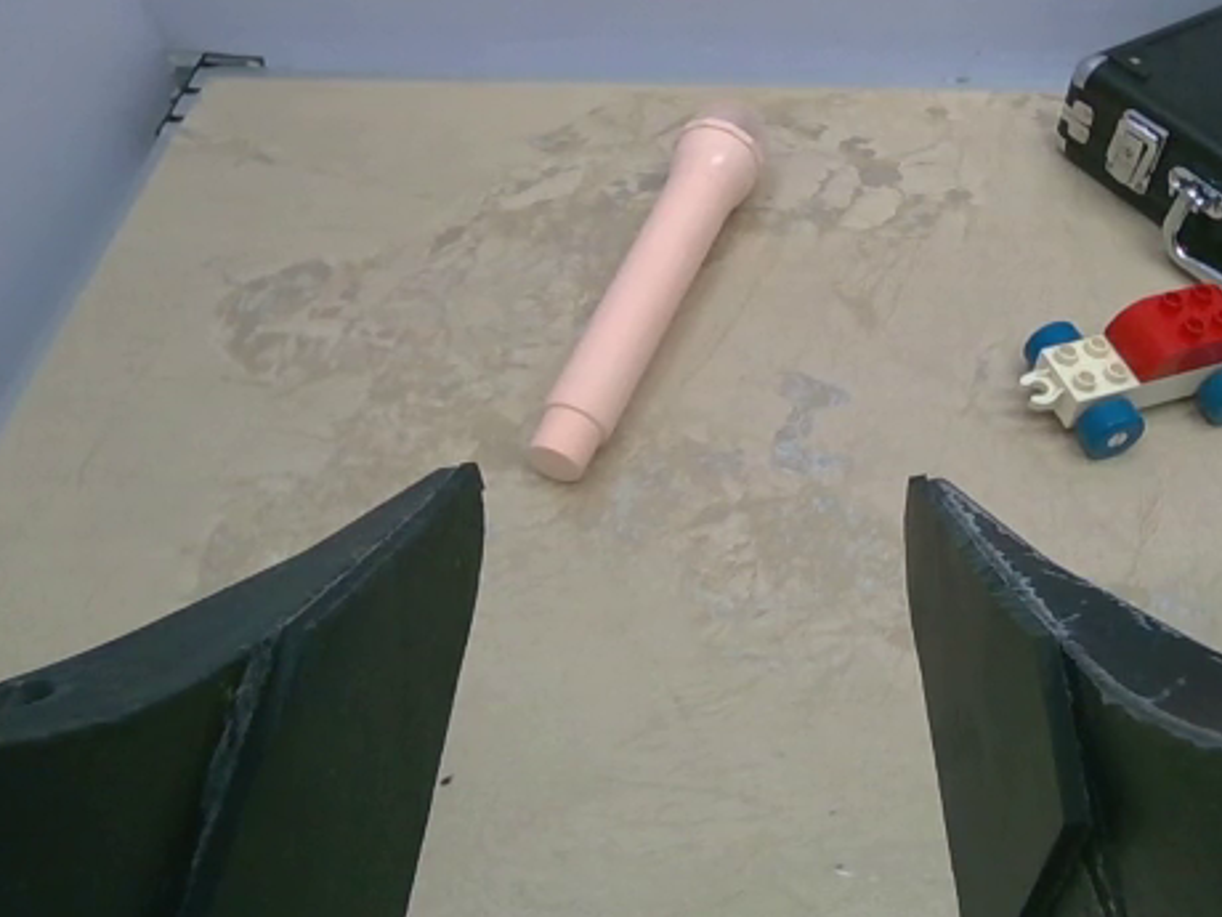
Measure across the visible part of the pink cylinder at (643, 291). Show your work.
Physical span ~ 3.1 cm
Opposite edges: (614, 277), (676, 308)
Span in pixels = sqrt((676 - 614)**2 + (308 - 277)**2) = 69 px
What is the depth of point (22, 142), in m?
0.520
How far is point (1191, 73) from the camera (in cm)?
55.7
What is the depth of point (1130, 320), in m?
0.455
